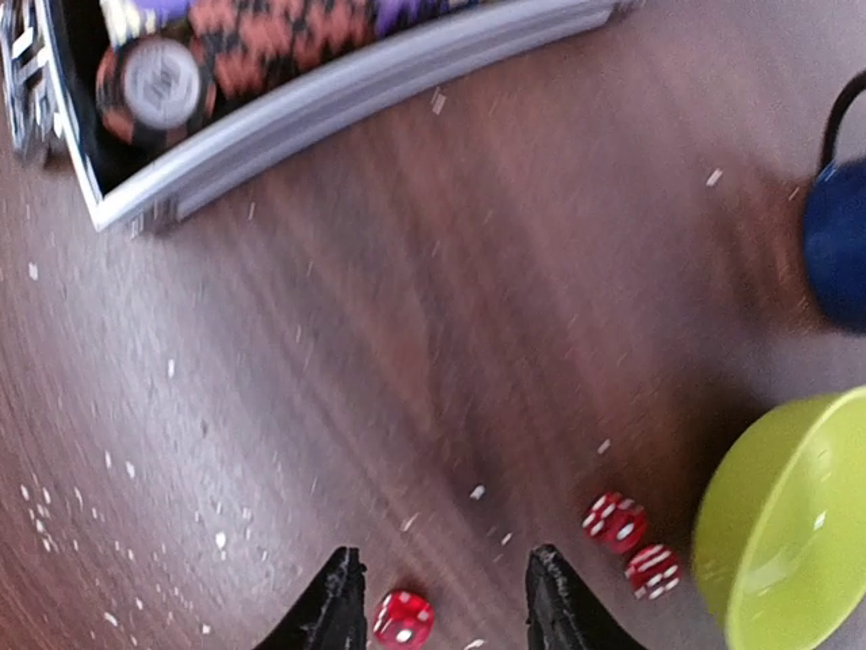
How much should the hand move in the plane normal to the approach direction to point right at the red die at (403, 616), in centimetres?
1.3 to the left; 5.4 down

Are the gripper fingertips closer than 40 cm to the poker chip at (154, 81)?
yes

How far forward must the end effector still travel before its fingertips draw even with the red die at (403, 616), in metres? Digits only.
0.017

